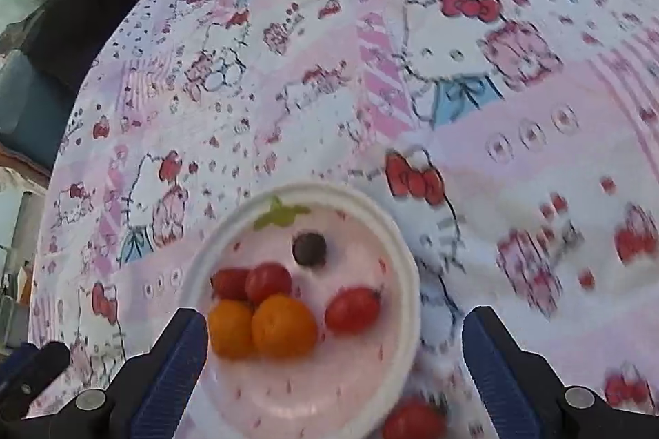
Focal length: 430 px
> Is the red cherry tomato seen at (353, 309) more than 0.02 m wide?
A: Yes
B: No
A: Yes
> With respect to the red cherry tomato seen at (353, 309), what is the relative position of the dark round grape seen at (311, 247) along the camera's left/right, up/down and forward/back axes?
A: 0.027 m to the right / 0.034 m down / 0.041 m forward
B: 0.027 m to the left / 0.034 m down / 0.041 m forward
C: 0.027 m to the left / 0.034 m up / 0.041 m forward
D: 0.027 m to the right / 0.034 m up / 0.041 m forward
C: 0.027 m to the left / 0.034 m up / 0.041 m forward
